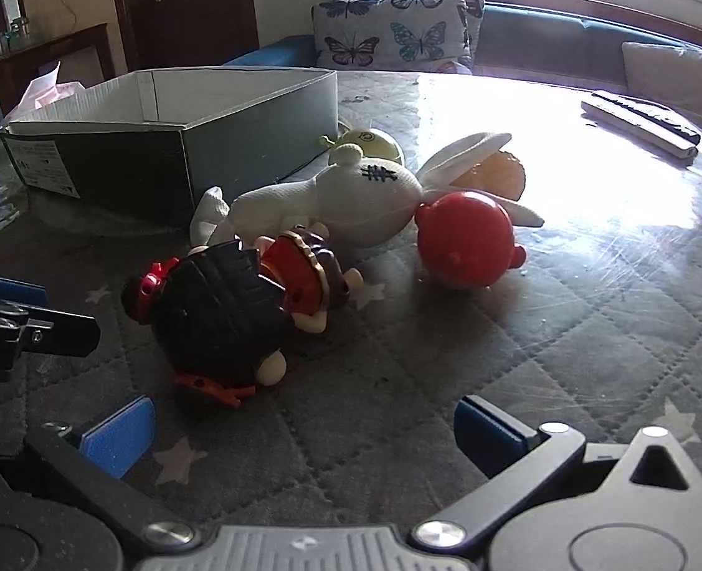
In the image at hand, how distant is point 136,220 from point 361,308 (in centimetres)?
19.3

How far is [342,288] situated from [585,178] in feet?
0.866

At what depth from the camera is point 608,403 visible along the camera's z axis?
0.577ft

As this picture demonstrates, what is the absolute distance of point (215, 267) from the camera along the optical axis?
17.3cm

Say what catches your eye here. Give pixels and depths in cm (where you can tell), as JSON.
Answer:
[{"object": "open dark cardboard box", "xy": [180, 136], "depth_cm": 25.4}, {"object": "white plush rabbit", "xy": [342, 198], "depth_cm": 23.4}, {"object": "green ball", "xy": [370, 143]}, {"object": "red round toy", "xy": [466, 239], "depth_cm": 21.0}]

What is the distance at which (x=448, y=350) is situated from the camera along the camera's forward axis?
0.679 feet

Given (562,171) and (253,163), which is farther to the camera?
(562,171)

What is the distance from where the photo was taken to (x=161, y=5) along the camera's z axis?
85.36 inches

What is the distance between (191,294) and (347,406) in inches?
3.01

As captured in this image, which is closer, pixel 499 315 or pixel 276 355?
pixel 276 355

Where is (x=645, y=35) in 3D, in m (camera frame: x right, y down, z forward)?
(1.283, -1.045, 1.459)

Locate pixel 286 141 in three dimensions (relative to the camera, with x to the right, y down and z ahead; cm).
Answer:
(-4.9, -11.3, 34.8)

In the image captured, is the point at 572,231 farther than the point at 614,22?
No

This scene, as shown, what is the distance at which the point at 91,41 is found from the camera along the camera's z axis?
6.833 feet

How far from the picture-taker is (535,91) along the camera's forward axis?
57.1cm

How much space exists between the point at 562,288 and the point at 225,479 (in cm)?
19.4

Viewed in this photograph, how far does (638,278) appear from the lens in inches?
9.49

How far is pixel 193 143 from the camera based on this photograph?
0.863ft
